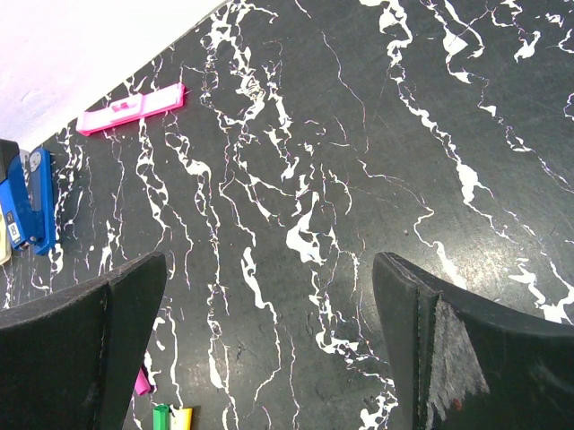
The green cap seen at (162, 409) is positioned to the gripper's left.
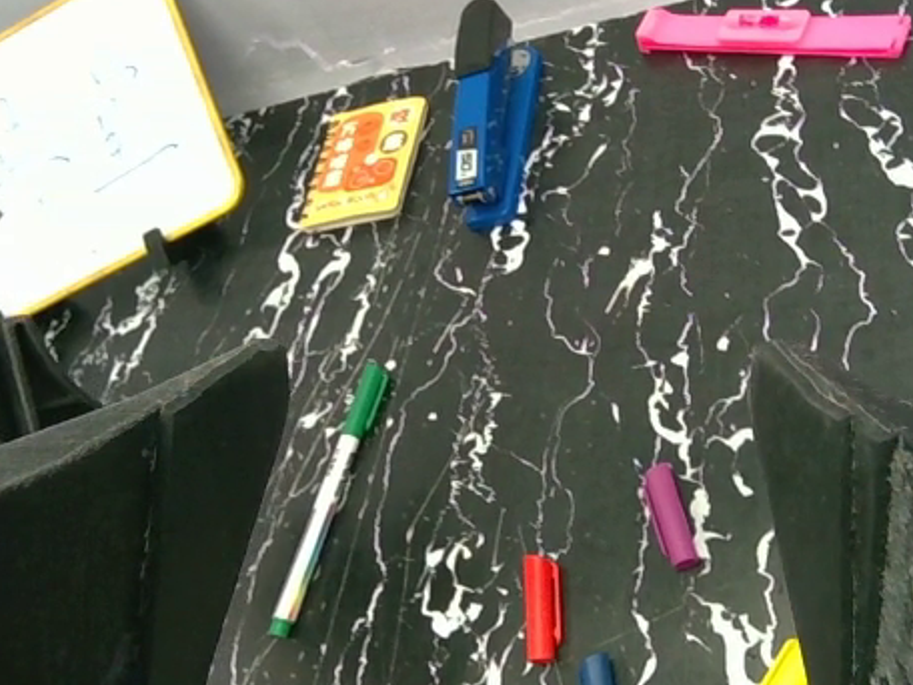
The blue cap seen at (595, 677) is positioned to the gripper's right.
